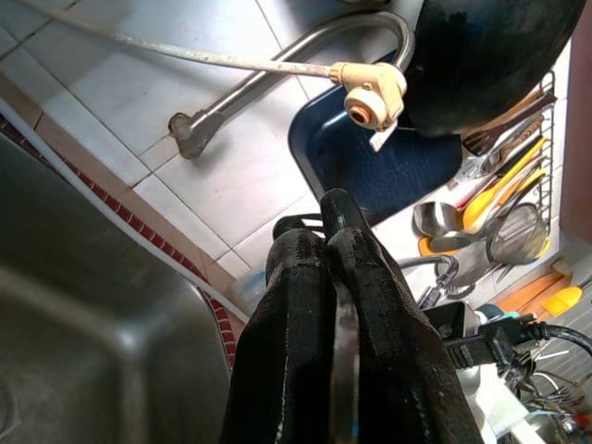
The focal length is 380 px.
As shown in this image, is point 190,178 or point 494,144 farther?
point 494,144

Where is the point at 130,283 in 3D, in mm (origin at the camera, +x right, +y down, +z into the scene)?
(-222, 82, 486)

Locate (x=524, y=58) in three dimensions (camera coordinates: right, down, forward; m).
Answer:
(0.247, -0.177, 0.399)

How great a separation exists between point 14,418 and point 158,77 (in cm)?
38.7

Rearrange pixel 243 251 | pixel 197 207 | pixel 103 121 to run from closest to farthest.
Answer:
pixel 103 121, pixel 197 207, pixel 243 251

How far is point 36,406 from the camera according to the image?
1.238 feet

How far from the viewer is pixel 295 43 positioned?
46.8 cm

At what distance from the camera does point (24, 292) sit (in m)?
0.42

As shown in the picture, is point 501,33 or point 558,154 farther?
point 558,154

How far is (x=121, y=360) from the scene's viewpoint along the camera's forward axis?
49.3cm

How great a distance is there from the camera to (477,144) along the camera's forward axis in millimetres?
642

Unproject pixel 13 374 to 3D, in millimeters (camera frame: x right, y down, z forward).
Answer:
(-293, 157, 377)

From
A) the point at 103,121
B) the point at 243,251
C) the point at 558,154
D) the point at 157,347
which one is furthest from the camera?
the point at 558,154

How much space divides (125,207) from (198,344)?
0.663 ft

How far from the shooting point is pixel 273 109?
52.3 centimetres

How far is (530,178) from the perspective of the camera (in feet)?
2.68

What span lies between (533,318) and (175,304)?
0.44 metres

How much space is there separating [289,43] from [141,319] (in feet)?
1.39

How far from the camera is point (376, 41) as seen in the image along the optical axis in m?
0.52

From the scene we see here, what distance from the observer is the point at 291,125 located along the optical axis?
0.55 meters

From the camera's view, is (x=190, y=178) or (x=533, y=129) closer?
(x=190, y=178)

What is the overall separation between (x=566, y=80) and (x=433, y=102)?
45.2 cm

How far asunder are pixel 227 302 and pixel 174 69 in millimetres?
322
